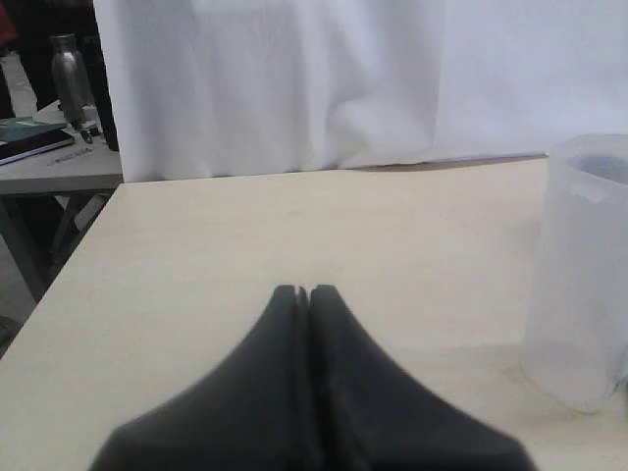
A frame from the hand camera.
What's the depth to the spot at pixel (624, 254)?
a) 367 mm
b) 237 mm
b
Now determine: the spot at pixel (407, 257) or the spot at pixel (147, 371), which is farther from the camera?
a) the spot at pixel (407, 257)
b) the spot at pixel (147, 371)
a
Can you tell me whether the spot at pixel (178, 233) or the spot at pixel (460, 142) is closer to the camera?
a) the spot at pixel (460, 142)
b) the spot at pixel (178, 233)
b
